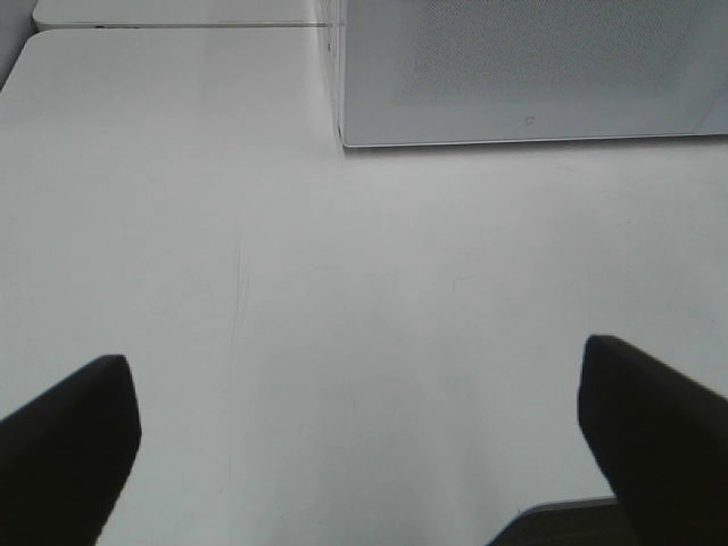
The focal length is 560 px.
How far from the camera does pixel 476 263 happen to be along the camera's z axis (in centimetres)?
46.9

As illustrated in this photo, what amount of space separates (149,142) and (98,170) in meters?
0.055

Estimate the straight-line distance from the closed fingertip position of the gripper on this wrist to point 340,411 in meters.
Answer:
0.274

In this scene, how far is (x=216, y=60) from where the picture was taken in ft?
2.127

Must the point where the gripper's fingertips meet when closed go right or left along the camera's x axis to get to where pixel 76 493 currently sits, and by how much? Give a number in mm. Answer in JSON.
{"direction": "left", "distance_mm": 49}

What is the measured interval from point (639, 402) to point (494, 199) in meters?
0.431

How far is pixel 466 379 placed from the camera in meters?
0.401

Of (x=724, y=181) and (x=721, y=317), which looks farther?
(x=724, y=181)

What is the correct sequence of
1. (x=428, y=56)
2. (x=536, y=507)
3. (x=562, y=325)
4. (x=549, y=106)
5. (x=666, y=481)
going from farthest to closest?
(x=549, y=106)
(x=428, y=56)
(x=562, y=325)
(x=536, y=507)
(x=666, y=481)

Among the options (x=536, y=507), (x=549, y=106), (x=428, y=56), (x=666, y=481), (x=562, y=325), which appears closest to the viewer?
(x=666, y=481)

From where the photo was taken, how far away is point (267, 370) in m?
0.401

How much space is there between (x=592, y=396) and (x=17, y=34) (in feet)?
2.438

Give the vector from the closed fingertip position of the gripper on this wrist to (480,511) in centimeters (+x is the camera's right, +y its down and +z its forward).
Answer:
(7.2, 12.9, 22.5)

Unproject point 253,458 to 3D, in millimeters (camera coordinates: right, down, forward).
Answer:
(-70, 135, 361)

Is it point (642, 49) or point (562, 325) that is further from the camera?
point (642, 49)

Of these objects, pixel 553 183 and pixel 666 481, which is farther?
pixel 553 183

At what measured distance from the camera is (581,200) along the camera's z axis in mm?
521

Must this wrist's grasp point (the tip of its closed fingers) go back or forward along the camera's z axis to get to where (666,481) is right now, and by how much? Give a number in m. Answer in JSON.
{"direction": "back", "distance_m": 0.027}

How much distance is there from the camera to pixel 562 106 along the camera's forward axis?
0.524 meters

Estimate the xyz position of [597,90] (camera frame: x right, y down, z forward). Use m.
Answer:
(0.214, -0.143, 0.514)

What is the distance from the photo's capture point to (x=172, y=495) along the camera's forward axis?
0.345 meters

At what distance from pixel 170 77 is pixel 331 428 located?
1.439 ft

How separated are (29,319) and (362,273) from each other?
0.252 metres

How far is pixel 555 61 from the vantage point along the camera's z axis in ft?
1.598

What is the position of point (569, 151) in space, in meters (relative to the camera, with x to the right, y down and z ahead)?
(0.208, -0.097, 0.566)

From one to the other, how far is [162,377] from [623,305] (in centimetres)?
35.3

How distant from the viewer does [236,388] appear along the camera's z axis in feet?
1.283
